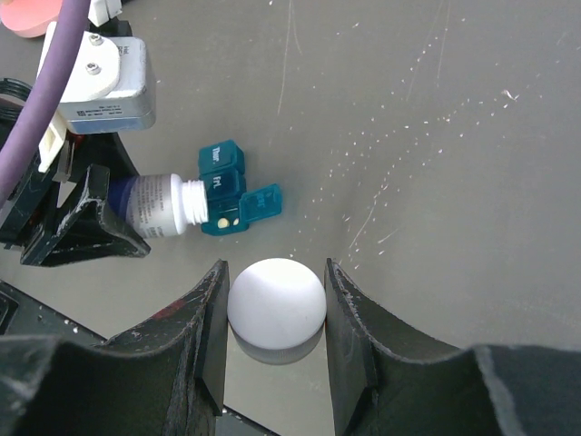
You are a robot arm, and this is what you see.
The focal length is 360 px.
Which one is more distant from the lens: point (172, 352) or point (121, 117)?
=> Point (121, 117)
Estimate the real-world distance between point (172, 352) and point (317, 40).
=> Around 374 mm
Depth to point (441, 229), please.
=> Around 275 mm
the depth at point (373, 105)?
=> Around 324 mm
Where along the depth axis is point (163, 102), counting from the camera?
=> Around 416 mm
